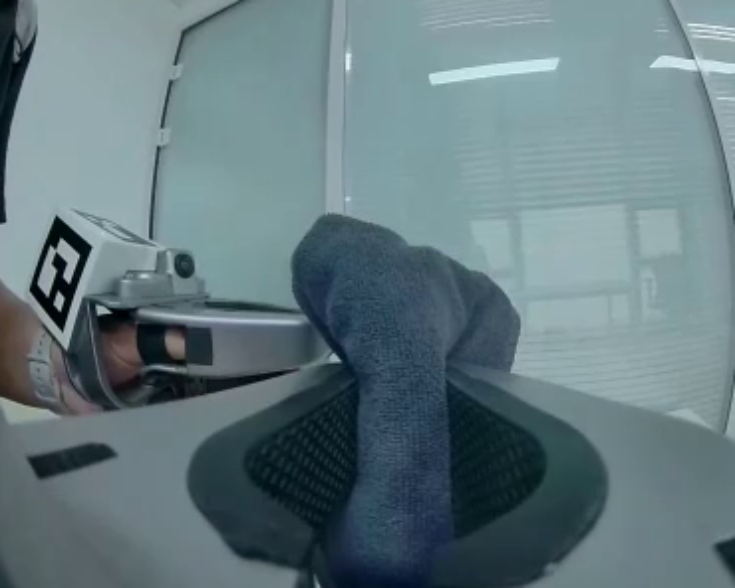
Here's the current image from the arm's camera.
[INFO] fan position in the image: not in the image
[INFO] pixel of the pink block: no pink block in this image
[INFO] can see the cloth: yes
